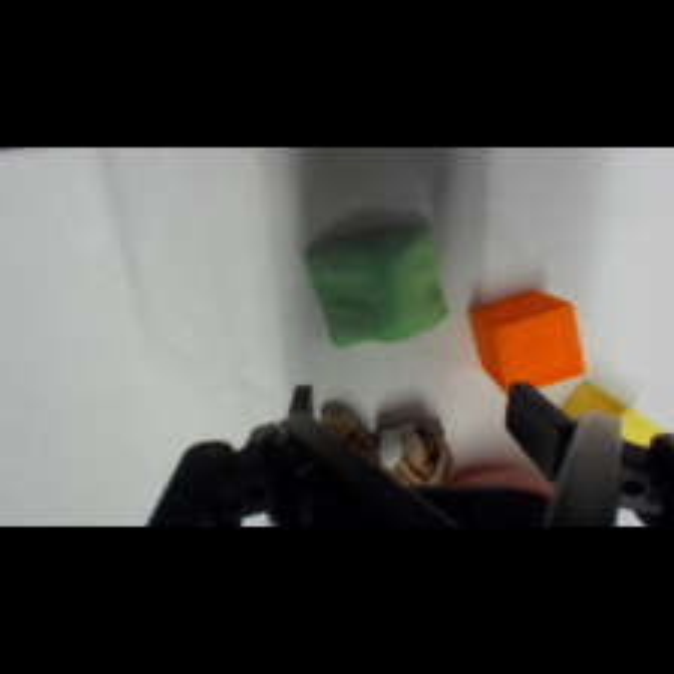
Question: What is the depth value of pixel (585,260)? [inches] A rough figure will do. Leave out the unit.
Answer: 11

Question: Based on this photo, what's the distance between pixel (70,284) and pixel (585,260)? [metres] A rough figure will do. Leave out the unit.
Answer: 0.41

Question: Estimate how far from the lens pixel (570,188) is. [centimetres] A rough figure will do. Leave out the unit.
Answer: 27

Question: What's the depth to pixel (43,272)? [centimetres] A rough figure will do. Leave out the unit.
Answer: 29

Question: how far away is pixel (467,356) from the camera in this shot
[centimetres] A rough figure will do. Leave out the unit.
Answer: 31

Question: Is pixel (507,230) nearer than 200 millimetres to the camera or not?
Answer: No

